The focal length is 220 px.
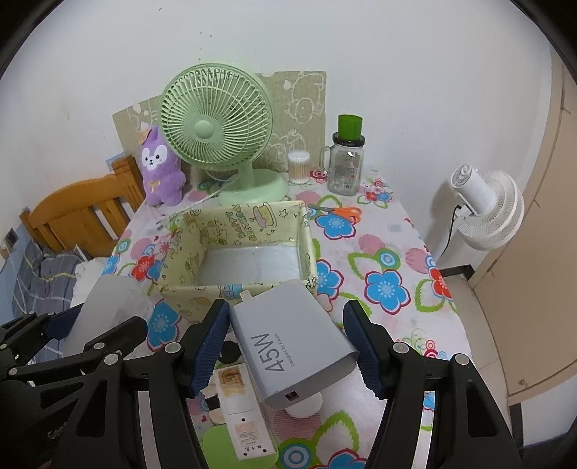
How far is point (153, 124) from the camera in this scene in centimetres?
45.9

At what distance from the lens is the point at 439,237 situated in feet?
2.797

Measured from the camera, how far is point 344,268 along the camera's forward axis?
14.43 inches

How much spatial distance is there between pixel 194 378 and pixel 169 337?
28.7 centimetres

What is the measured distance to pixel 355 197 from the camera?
50.6 centimetres

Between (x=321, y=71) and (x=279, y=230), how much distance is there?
0.407 meters

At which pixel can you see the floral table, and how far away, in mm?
[389, 253], 383 mm

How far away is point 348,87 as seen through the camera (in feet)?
1.432

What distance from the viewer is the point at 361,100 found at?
46.0 cm

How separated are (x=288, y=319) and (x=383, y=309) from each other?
0.852 feet

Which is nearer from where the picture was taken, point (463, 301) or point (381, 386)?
point (381, 386)

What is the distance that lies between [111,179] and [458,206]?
1090 mm

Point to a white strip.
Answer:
(241, 415)

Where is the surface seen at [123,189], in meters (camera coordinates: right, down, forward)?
(-0.517, -0.181, 0.544)

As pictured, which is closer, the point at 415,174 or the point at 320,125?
the point at 320,125

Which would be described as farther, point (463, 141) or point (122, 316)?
point (463, 141)

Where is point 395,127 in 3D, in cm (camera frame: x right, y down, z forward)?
(30.8, -34.0, 51.2)

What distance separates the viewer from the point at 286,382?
3.04 inches

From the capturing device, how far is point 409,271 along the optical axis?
35.0cm
